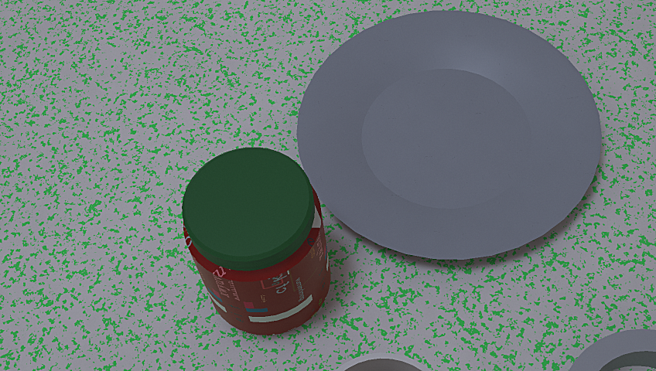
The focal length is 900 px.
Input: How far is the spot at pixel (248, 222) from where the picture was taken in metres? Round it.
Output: 0.47 meters
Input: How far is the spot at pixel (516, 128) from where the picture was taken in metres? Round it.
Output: 0.61 meters
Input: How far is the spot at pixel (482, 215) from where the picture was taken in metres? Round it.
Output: 0.57 meters
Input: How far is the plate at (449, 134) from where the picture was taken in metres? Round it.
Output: 0.61 meters
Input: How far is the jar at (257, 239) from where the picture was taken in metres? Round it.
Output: 0.47 meters
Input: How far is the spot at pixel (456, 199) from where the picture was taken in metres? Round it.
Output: 0.58 meters
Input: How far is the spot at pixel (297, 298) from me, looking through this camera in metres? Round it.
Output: 0.51 meters
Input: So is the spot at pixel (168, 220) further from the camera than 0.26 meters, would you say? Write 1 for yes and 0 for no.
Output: 1
